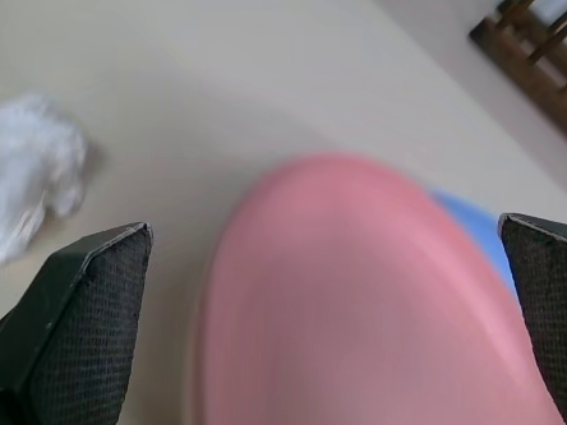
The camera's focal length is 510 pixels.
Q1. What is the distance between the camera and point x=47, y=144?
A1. Its depth is about 15.9 cm.

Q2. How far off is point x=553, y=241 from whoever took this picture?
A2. Maybe 8.2 cm.

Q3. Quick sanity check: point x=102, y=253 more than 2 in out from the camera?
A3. yep

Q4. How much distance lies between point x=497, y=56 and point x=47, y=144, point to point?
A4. I'd say 40.5 cm.

